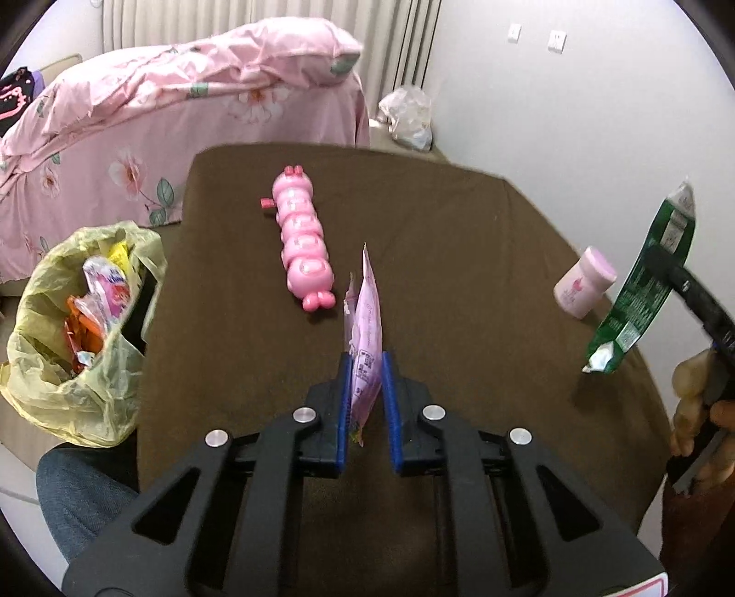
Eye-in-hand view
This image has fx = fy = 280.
<question>Does the small pink bottle at (584,287) lie farther from the camera than the pink quilt at (161,106)? True or false?</question>
<answer>false</answer>
<question>What's the camera depth reading for the pink snack wrapper at (366,317)? A rough figure will do.</question>
<answer>14 cm</answer>
<question>quick check: the pink caterpillar toy at (301,244) or the brown table at (460,257) closer to cam?</question>
<answer>the pink caterpillar toy</answer>
<question>Work out how far the white plastic bag at (407,117) is from the pink snack wrapper at (366,317). A rough figure will do.</question>
<answer>183 cm</answer>
